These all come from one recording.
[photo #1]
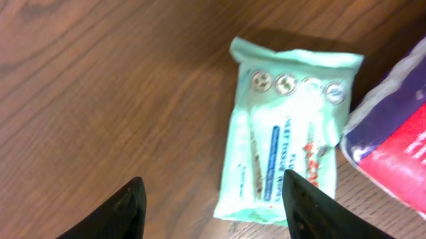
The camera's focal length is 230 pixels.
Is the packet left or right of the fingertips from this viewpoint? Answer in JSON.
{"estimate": "right"}

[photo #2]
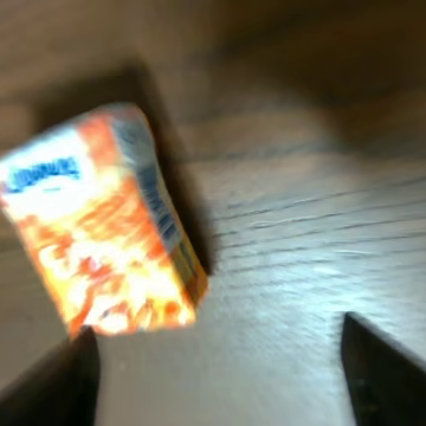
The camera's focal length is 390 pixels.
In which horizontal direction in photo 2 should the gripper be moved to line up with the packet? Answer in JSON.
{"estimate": "left"}

